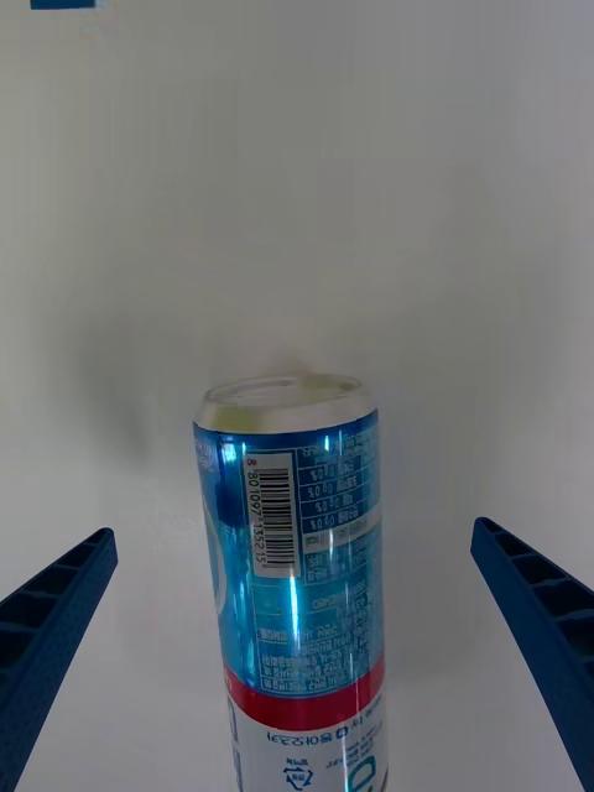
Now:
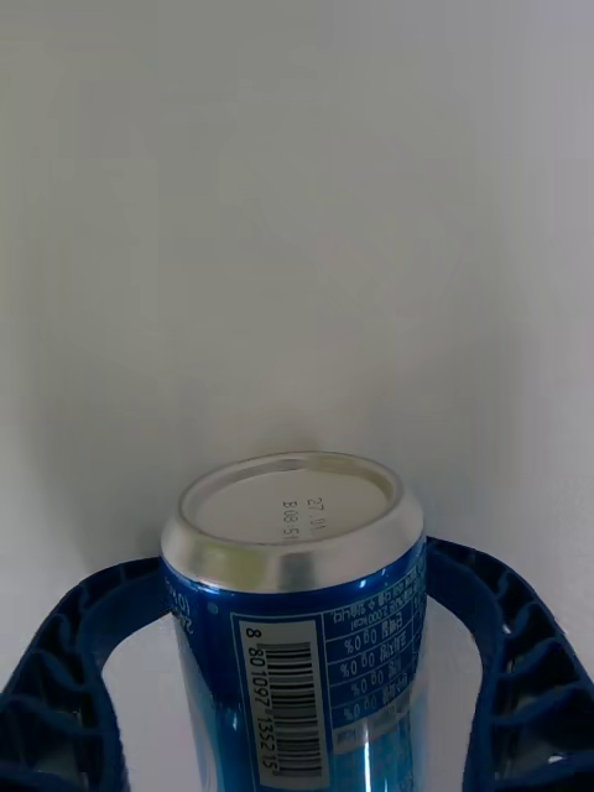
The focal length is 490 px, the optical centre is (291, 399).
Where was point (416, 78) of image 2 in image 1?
[385, 104]
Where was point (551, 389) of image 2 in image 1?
[488, 336]
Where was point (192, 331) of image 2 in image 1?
[220, 284]
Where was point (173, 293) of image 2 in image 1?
[208, 257]
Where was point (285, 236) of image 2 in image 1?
[288, 217]
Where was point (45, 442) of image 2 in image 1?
[112, 363]
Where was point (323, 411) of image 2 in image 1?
[314, 347]
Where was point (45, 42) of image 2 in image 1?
[127, 81]
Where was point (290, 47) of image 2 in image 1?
[294, 83]
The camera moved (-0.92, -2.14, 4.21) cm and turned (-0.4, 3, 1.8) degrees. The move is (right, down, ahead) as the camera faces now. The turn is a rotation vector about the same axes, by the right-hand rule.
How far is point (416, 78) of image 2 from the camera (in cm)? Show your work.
Same point in image 1: (385, 104)
Lens distortion: small
Without the rotation = (385, 104) rotated by (0.4, -3, -1.8) degrees = (350, 99)
Parallax in x = 350 - 416 = -66 px
Pixels from centre = 350 - 291 = 59 px
Depth = (focal length * move right - pixels from centre * move ahead) / parallax = (490 * (-0.92) - 59 * 4.21) / (-66) = (-450.8 - 248.39) / (-66) = -699.19 / (-66) = 10.6 cm
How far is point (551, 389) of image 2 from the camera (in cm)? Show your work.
Same point in image 1: (488, 336)
Lens distortion: small
Without the rotation = (488, 336) rotated by (0.4, -3, -1.8) degrees = (457, 328)
Parallax in x = 457 - 551 = -94 px
Pixels from centre = 457 - 291 = 166 px
Depth = (focal length * move right - pixels from centre * move ahead) / parallax = (490 * (-0.92) - 166 * 4.21) / (-94) = (-450.8 - 698.86) / (-94) = -1149.66 / (-94) = 12.2 cm
